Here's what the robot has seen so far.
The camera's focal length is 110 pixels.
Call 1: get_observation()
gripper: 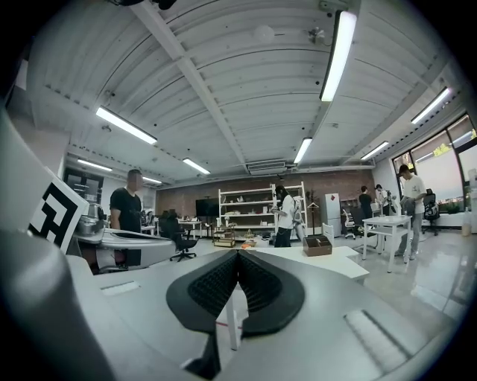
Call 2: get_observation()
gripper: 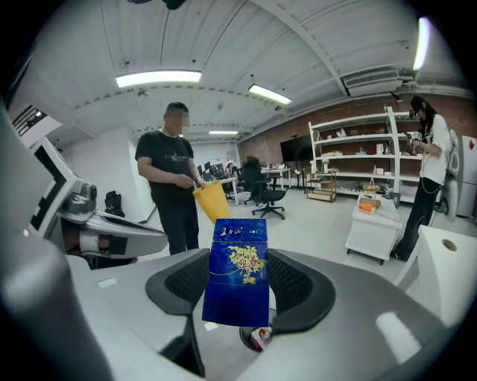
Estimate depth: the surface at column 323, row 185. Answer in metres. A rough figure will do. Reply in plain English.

The depth is 2.6 m.

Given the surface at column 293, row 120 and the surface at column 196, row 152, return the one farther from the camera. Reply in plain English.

Farther: the surface at column 196, row 152

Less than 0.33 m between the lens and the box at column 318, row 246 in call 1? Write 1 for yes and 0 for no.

0

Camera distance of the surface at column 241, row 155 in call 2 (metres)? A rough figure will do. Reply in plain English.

Close to 6.2 m.

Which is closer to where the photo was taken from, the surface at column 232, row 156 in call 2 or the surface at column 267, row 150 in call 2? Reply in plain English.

The surface at column 267, row 150 in call 2 is closer.

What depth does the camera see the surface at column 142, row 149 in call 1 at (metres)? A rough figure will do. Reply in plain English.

That's 2.5 m.

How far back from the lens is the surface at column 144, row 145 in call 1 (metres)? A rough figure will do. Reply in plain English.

It's about 2.3 m away.

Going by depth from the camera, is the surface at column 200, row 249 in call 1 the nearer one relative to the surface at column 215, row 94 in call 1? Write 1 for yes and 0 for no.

0

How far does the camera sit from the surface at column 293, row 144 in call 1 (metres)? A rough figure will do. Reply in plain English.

2.8 m.

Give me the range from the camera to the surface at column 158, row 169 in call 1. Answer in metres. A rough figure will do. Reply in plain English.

That's 3.9 m.

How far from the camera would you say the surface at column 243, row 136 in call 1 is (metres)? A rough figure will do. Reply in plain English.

Roughly 2.5 m from the viewpoint.

